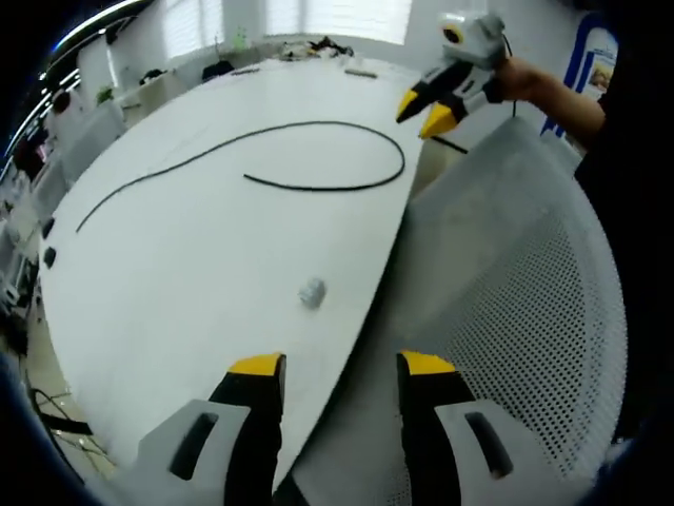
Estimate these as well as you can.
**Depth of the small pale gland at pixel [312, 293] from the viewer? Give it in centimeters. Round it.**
26 centimeters

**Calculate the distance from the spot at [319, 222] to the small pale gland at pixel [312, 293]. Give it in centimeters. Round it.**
11 centimeters

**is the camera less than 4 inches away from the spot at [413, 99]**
nope

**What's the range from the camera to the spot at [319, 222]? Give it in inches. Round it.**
13 inches

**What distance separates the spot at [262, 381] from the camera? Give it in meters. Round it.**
0.08 meters

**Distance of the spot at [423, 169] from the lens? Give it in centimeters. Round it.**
162 centimeters

